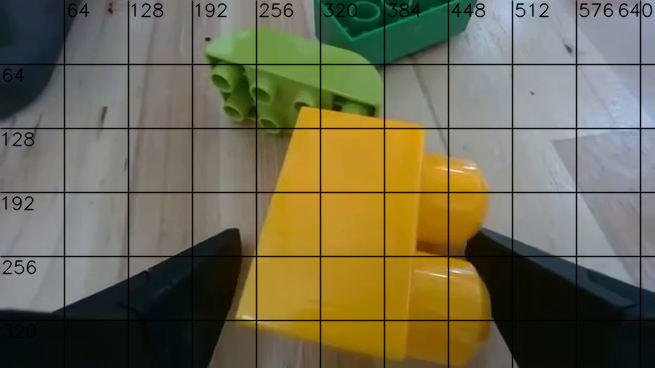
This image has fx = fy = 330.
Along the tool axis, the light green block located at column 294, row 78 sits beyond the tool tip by 16 mm.
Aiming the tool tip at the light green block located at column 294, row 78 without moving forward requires 22 mm to the left and 52 mm up.
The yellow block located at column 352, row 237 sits 30 mm from the gripper's fingertips.
